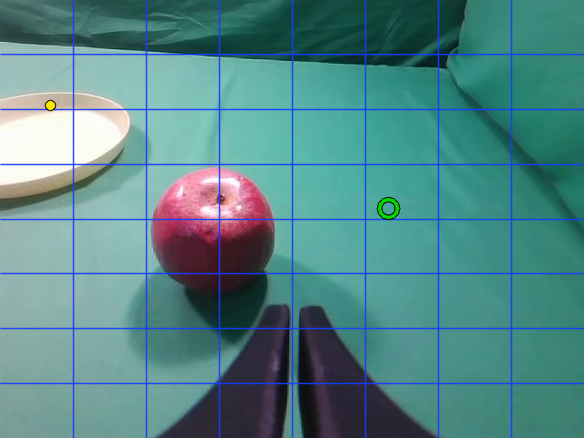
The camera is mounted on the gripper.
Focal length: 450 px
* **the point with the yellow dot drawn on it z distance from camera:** 503 mm.
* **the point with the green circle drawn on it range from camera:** 396 mm.
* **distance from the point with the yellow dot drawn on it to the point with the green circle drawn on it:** 385 mm.
